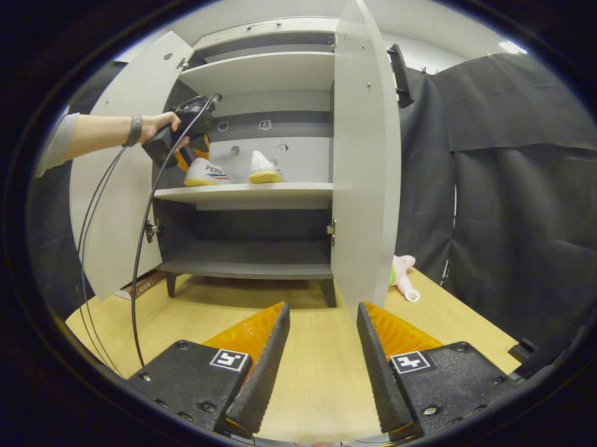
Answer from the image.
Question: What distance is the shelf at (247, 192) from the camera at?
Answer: 44.6 centimeters

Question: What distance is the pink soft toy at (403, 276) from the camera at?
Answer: 57.0 centimeters

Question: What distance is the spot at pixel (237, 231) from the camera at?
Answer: 68.4 centimeters

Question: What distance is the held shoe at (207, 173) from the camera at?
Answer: 42.2 centimeters

